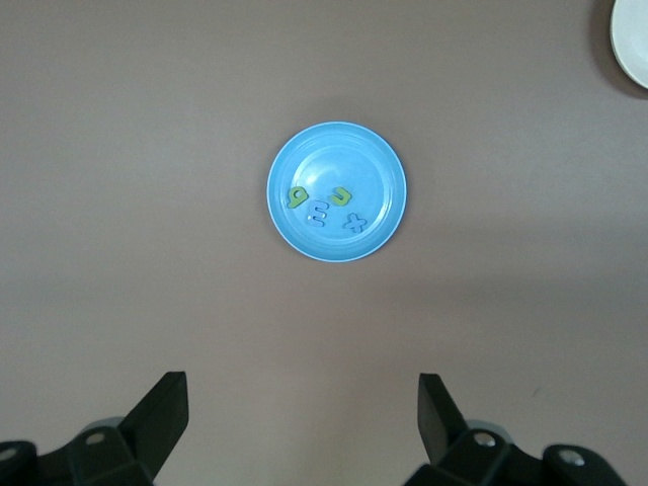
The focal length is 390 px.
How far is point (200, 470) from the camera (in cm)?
66.6
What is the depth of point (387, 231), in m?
0.570
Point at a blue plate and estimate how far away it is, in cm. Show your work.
Location: (336, 179)
Endpoints: (267, 191), (406, 191)
Size in the image = 406 - 267 = 139 px
True size ≈ 19.9 cm
Distance = focal length * true size / size in the image = 390 * 19.9 / 139 = 55.8 cm
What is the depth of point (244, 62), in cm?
56.3
